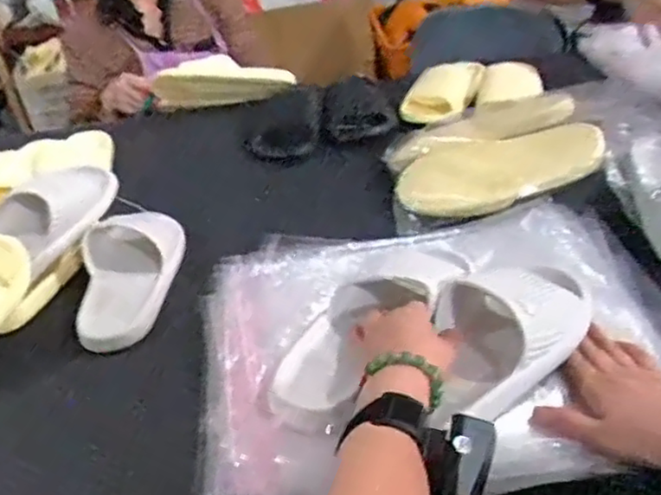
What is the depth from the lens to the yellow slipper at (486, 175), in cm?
86.3
